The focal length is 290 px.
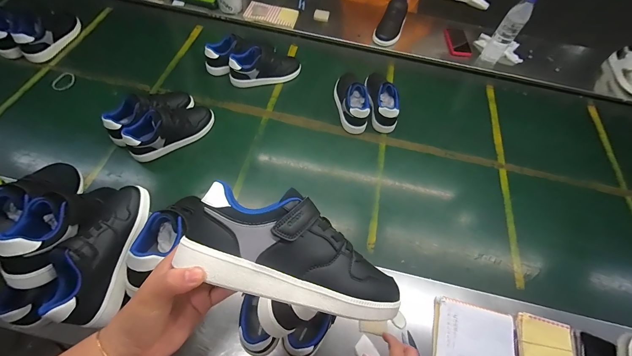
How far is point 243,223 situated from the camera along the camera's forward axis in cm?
25.5

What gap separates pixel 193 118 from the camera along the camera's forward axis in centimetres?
76.5

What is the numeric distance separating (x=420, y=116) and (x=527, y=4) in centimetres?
43.0

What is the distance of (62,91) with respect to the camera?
0.844 meters

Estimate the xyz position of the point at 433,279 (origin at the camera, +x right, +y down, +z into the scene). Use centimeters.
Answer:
(25.7, 22.1, 63.3)

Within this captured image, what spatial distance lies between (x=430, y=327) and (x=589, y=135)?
2.808 ft

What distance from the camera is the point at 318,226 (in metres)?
0.281

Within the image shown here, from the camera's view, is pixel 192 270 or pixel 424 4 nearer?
pixel 192 270

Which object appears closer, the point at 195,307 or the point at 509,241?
the point at 195,307

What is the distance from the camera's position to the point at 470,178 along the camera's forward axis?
0.803m

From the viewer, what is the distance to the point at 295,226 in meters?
0.263

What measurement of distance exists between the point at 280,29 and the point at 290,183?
62.5cm

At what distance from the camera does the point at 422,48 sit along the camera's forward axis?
49.41 inches

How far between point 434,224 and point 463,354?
0.899ft

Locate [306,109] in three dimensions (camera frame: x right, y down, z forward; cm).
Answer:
(-3.3, -24.6, 103.7)

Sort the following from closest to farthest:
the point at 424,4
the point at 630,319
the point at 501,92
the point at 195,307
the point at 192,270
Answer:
the point at 192,270 < the point at 195,307 < the point at 630,319 < the point at 501,92 < the point at 424,4

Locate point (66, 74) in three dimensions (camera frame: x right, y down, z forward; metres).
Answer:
(-0.741, -0.307, 0.860)

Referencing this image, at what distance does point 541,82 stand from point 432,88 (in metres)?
0.394

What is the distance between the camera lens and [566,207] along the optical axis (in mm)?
1077

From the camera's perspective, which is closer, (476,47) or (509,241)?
(509,241)

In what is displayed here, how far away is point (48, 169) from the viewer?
1.836 feet

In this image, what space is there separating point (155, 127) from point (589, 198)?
1384 mm

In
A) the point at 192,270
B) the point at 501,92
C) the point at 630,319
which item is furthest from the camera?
the point at 501,92
